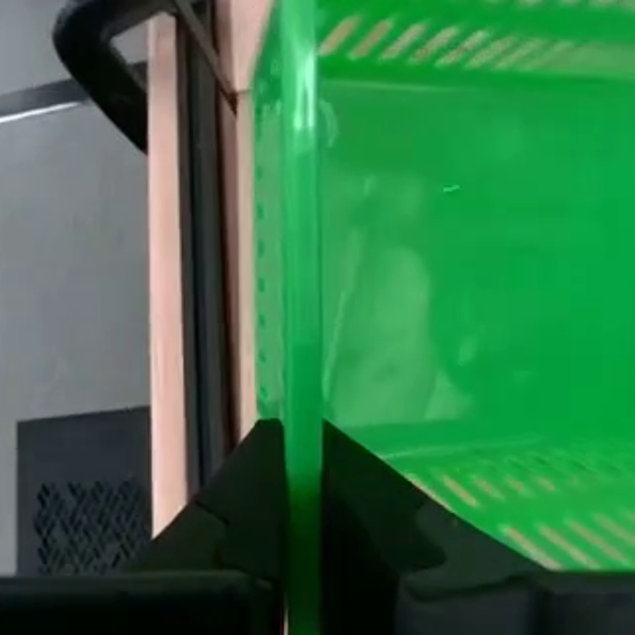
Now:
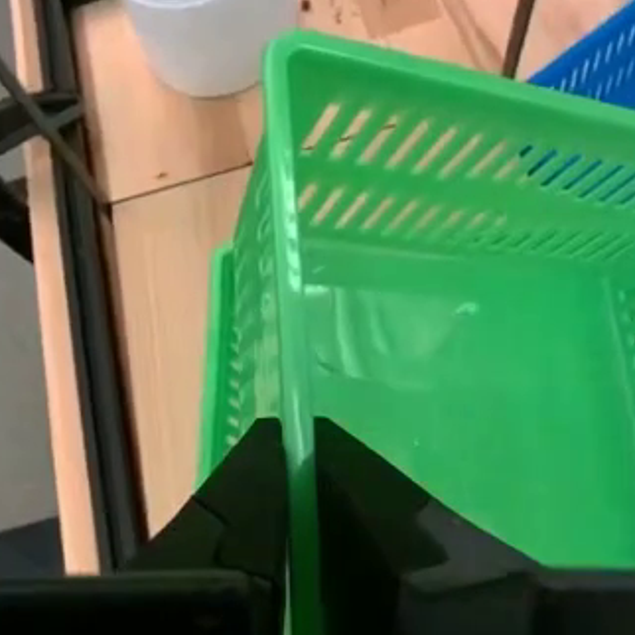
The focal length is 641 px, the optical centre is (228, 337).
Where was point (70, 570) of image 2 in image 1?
[156, 472]
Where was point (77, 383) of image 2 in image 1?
[182, 286]
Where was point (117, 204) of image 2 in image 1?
[242, 93]
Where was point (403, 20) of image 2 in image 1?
out of view
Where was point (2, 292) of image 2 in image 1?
[108, 180]
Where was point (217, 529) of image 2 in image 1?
on the gripper
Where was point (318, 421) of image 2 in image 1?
on the gripper
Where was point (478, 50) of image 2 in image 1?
out of view
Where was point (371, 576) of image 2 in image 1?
on the gripper
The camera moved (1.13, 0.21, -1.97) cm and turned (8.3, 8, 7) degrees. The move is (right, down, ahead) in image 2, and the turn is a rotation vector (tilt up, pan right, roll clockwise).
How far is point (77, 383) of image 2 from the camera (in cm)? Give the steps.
Same point in image 1: (182, 286)
Lens distortion: small
With the camera's turn undone = (182, 286) rotated by (-8.3, -8, -7) degrees = (90, 391)
Parallax in x = 90 − 77 = 13 px
Pixels from centre = 90 − 228 = -138 px
Depth = (focal length × move right − pixels from centre × move ahead) / parallax = (641 × 1.13 − (-138) × (-1.97)) / 13 = (724.33 − 271.86) / 13 = 452.47 / 13 = 34.8 cm
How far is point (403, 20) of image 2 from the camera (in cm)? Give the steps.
Same point in image 1: out of view, so can't triangulate
Depth by eye ≈ 38.4 cm
